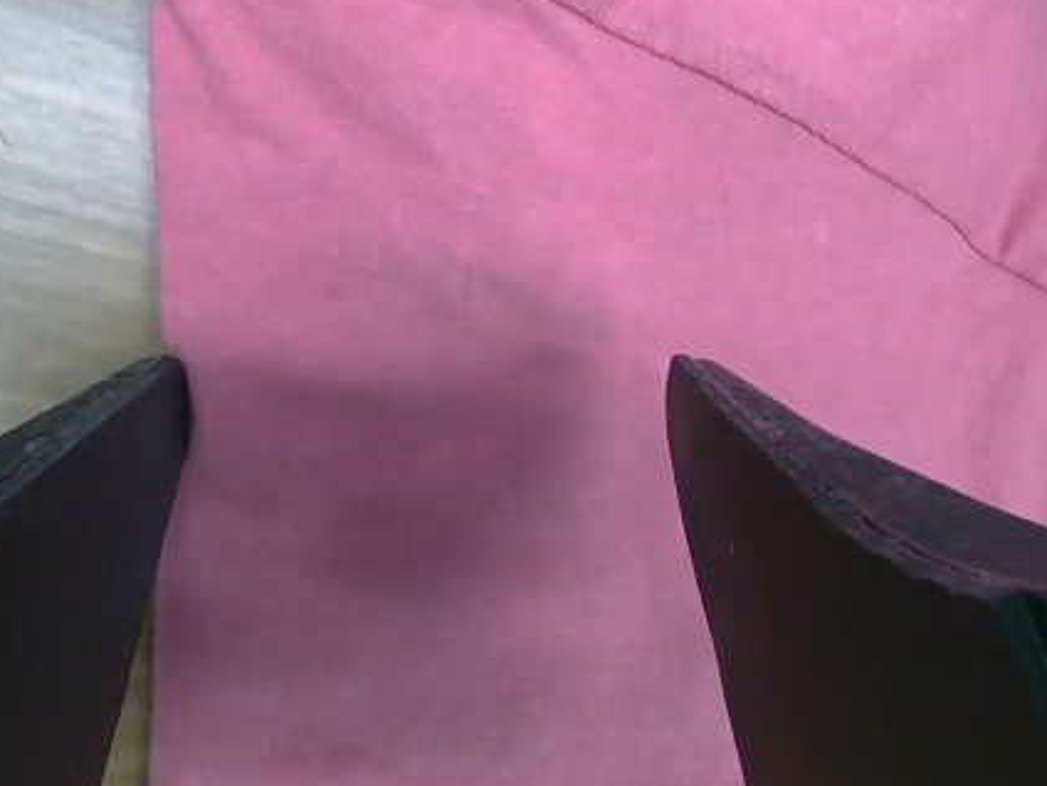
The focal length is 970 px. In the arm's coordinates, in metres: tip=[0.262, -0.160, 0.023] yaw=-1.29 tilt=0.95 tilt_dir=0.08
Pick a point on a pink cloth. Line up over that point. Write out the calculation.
Pink cloth: pixel (887, 144)
Going straight down, the gripper lands at: (411, 376)
Gap right in the image: about 0.092 m
Gap up in the image: about 0.042 m
Image right, in the arm's axes = (cos(yaw), sin(yaw)) = (cos(-1.29), sin(-1.29)) = (0.277, -0.961)
Image up, in the arm's axes = (-sin(yaw), cos(yaw)) = (0.961, 0.277)
Move = gap right * image right + gap up * image up = 0.092 * (0.277, -0.961) + 0.042 * (0.961, 0.277) = (0.066, -0.077) m
New position = tip + move = (0.262, -0.160) + (0.066, -0.077) = (0.328, -0.237) m
Length of the move = sqrt(0.066^2 + (-0.077)^2) = 0.101 m
Already lined up (within 0.02 m)? 0.101 >= 0.02, so no
